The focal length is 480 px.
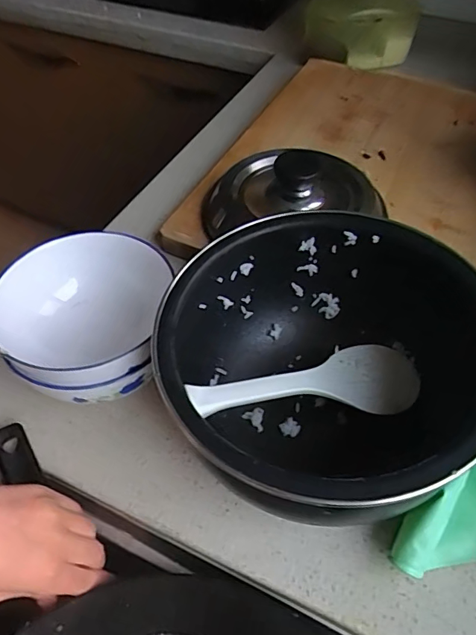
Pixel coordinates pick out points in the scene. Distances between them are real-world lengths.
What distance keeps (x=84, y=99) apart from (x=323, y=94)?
783 millimetres

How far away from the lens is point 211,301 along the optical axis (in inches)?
15.83

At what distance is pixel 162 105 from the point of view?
1058 millimetres

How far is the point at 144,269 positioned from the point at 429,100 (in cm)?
55.2

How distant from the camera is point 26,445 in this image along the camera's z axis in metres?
0.384

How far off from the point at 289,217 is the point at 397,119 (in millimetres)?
404

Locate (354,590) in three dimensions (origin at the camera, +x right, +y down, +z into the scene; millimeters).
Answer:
(82, 191, 333)

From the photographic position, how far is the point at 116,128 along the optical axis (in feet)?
4.118

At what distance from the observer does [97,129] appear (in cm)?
131.2

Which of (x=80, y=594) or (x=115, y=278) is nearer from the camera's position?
(x=80, y=594)

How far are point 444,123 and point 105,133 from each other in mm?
938

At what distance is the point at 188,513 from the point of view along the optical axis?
1.190ft

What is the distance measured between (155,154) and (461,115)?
0.794m

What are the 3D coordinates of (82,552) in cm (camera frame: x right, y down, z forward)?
(-10.8, 16.4, 33.2)

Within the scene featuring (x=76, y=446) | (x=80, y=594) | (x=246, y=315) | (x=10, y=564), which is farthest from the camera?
(x=246, y=315)

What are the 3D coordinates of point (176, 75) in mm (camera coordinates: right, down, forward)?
(-126, -500, 981)

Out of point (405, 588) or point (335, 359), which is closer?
point (405, 588)

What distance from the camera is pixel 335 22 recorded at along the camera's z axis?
76.0 centimetres

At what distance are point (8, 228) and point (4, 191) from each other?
147 mm

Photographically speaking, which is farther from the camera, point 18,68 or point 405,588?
point 18,68

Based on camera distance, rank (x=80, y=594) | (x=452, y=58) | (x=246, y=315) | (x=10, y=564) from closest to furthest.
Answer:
1. (x=10, y=564)
2. (x=80, y=594)
3. (x=246, y=315)
4. (x=452, y=58)

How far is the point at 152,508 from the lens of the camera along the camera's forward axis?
0.364m

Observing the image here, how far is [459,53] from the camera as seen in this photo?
818 millimetres
